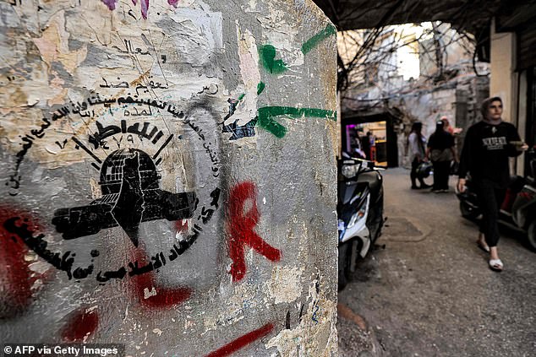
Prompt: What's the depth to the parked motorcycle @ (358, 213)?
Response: ~2.61 metres

